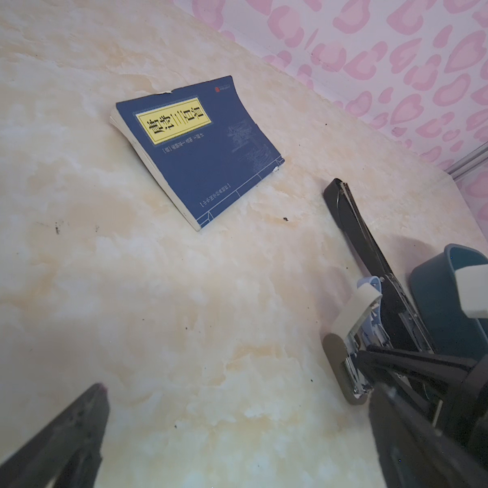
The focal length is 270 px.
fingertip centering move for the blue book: Left 28 millimetres and up 36 millimetres
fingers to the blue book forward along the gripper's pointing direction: 247 millimetres
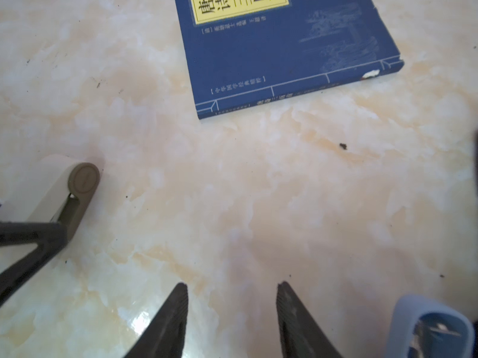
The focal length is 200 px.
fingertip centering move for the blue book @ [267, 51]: Right 36 millimetres and up 103 millimetres
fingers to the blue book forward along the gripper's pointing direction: 150 millimetres
